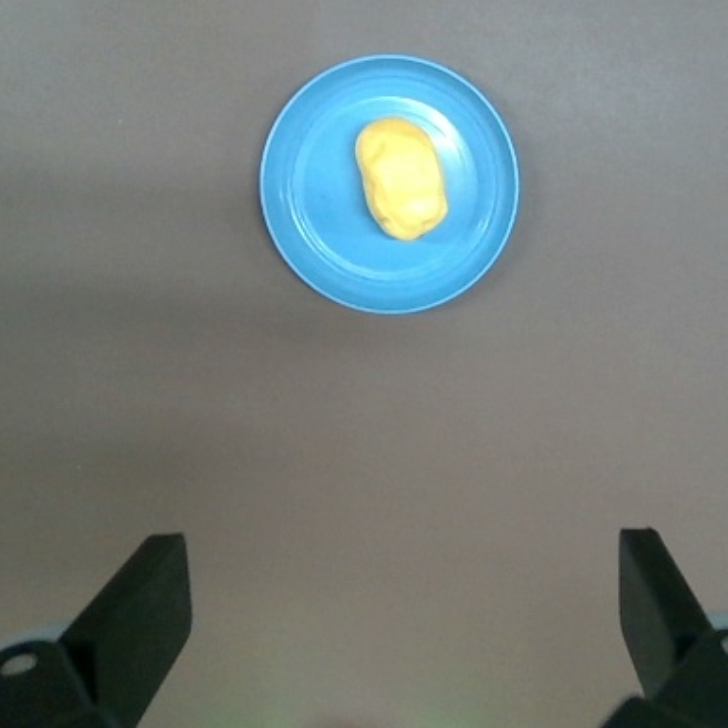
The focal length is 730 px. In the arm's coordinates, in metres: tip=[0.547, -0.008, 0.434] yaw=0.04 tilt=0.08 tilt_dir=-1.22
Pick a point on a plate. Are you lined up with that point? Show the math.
Plate: at (328, 237)
Where the gripper would land: (419, 249)
Offset right in the picture: about -0.072 m
Offset up in the picture: about 0.011 m
Picture right, in the arm's axes = (cos(yaw), sin(yaw)) = (cos(0.04), sin(0.04)) = (0.999, 0.040)
Picture up, in the arm's axes = (-sin(yaw), cos(yaw)) = (-0.040, 0.999)
Move = offset right * picture right + offset up * picture up = -0.072 * (0.999, 0.040) + 0.011 * (-0.040, 0.999) = (-0.072, 0.008) m
Target = tip + move = (0.547, -0.008) + (-0.072, 0.008) = (0.475, 0.000) m
Length of the move = sqrt((-0.072)^2 + 0.008^2) = 0.072 m
Lined up (within 0.02 m)? 0.072 >= 0.02, so no
